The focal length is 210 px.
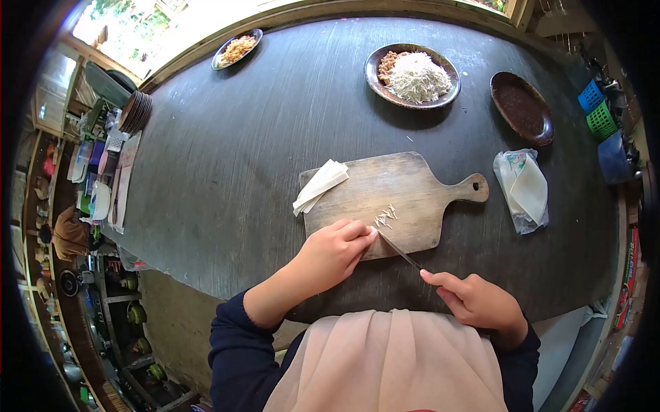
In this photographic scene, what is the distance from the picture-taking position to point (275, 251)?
36.3 centimetres

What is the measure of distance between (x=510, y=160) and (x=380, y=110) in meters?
0.260

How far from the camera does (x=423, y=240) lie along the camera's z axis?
0.303 metres

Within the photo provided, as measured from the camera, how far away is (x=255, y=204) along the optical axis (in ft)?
1.253

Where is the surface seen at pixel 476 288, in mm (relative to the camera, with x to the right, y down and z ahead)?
(179, 94, 208)

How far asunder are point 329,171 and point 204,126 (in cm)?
39.6

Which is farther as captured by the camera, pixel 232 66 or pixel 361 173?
pixel 232 66

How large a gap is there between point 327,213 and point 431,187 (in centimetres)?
17.3

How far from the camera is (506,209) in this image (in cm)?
28.6

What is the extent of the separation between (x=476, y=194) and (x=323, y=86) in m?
0.362

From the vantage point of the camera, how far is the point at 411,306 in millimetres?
305

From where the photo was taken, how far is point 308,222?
13.50 inches

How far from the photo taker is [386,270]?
32.4 centimetres

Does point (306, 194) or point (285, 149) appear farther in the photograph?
point (285, 149)

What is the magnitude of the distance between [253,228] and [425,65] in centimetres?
45.3

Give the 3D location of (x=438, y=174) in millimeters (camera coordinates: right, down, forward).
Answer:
(179, -67, 322)

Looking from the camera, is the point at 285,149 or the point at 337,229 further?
the point at 285,149

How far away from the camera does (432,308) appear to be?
296mm

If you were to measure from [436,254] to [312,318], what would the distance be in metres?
0.236

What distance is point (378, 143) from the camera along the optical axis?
0.348 m

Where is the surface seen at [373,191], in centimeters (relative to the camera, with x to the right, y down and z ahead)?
(6.3, -3.6, 32.7)

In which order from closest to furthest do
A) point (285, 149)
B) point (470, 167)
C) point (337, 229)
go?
point (337, 229)
point (470, 167)
point (285, 149)

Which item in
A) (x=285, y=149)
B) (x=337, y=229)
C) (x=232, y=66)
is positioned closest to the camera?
(x=337, y=229)
